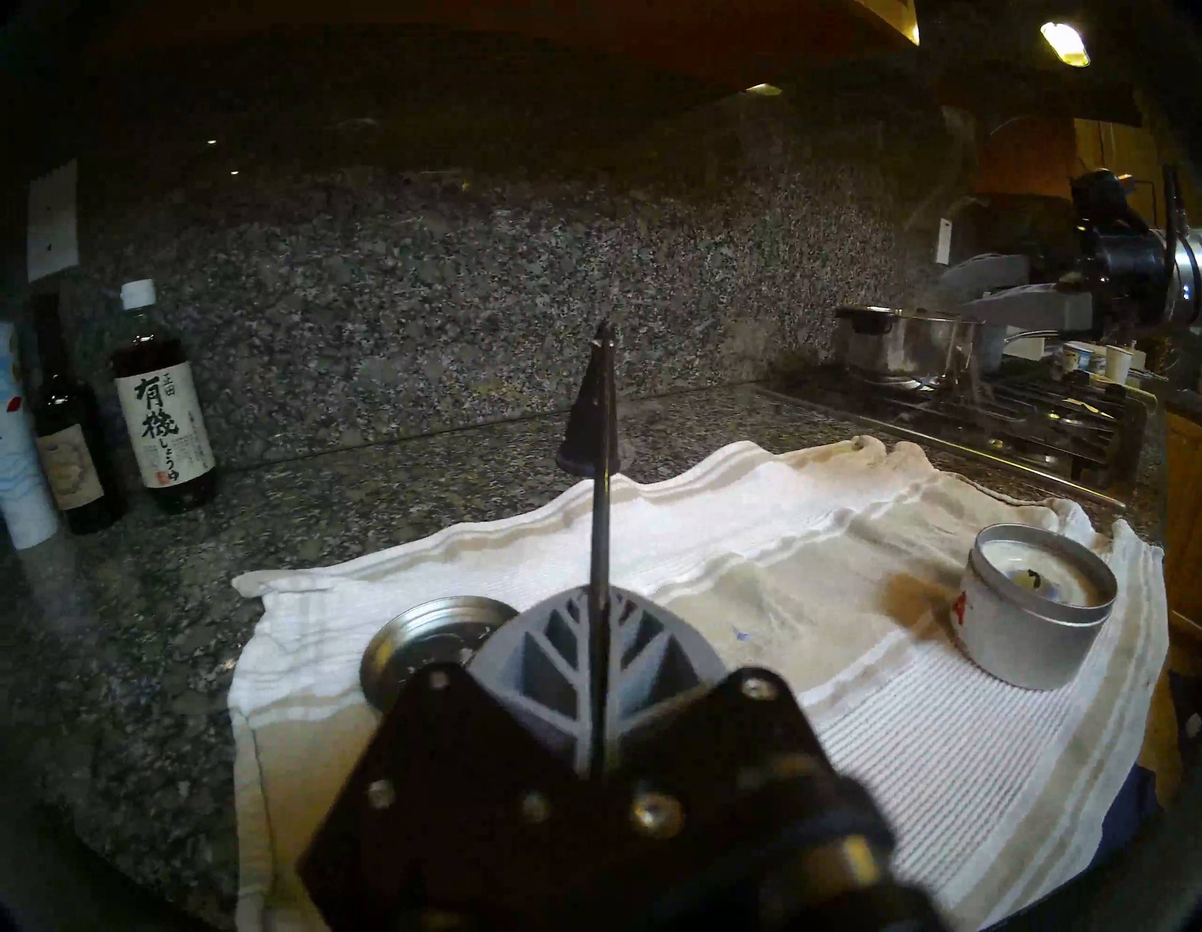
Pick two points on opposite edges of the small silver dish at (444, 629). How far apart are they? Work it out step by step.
Physical size ≈ 7.8 cm
Opposite edges: (360, 683), (497, 601)
Size in pixels = √((497 - 360)² + (683 - 601)²) = 160 px
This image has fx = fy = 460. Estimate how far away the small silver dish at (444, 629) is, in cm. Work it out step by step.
Distance = focal length · physical size / size in pixels = 460 · 7.8 / 160 = 22.4 cm
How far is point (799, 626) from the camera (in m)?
0.232
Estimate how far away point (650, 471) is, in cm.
43.2
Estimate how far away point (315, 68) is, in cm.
34.8
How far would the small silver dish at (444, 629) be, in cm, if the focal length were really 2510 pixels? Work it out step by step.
Distance = focal length · physical size / size in pixels = 2510 · 7.8 / 160 = 122.4 cm
